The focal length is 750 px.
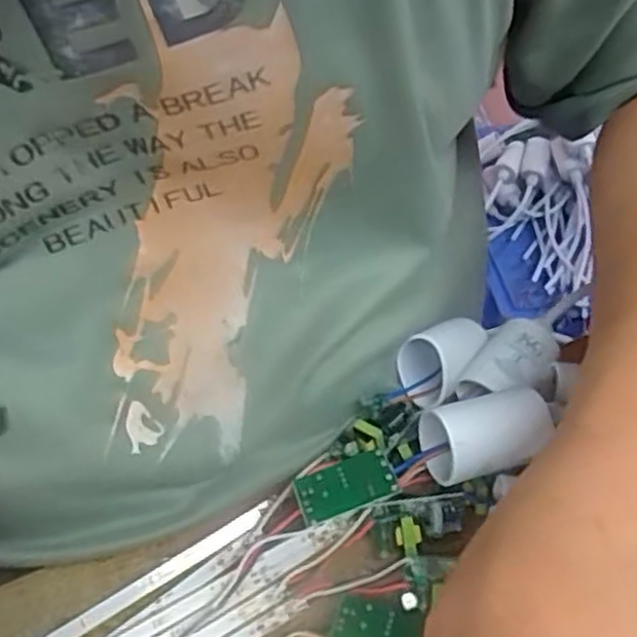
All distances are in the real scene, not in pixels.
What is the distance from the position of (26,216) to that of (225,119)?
7.1 cm

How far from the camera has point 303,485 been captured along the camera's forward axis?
0.908ft

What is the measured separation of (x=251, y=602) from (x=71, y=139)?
169 millimetres

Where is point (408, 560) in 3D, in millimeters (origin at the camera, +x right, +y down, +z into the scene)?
(32, 87, 272)

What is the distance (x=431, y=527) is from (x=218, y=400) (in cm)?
8.9

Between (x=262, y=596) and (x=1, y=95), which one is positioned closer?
(x=1, y=95)

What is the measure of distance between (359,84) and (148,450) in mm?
146

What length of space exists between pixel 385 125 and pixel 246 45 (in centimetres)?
5.0

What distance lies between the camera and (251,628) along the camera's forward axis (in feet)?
0.87

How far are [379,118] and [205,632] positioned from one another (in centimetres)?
18.3

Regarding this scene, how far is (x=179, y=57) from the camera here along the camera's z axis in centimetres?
21.6

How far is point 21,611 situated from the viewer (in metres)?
0.27

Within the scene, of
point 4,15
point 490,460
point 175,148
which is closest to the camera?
point 4,15

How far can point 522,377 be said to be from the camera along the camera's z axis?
30.6 cm

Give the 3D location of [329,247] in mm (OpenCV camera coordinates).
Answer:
(4, -26, 274)

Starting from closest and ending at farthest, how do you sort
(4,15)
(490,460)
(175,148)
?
(4,15), (175,148), (490,460)

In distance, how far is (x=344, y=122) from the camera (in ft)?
0.77

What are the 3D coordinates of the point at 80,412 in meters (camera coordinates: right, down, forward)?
(-0.084, 0.033, 0.269)

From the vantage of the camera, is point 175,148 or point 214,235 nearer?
point 175,148

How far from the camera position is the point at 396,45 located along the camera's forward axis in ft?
0.73

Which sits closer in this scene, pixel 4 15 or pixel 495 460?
pixel 4 15

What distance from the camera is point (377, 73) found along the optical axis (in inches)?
8.90

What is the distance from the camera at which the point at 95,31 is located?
0.21 metres
